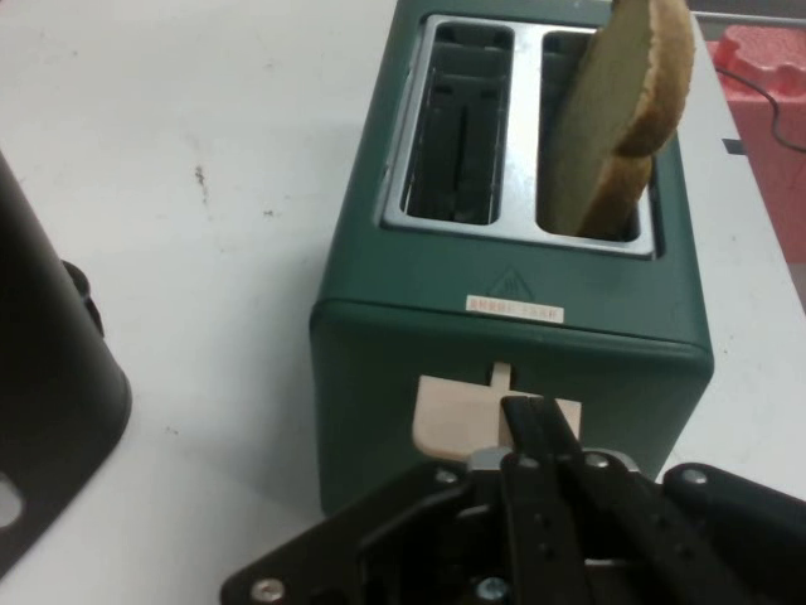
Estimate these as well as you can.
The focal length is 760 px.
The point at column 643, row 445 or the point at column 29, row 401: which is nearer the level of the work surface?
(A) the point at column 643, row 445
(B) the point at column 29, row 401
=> (B) the point at column 29, row 401
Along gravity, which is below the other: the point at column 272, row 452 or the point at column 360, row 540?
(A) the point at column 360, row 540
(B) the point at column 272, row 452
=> (B) the point at column 272, row 452
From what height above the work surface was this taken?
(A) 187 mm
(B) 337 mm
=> (B) 337 mm
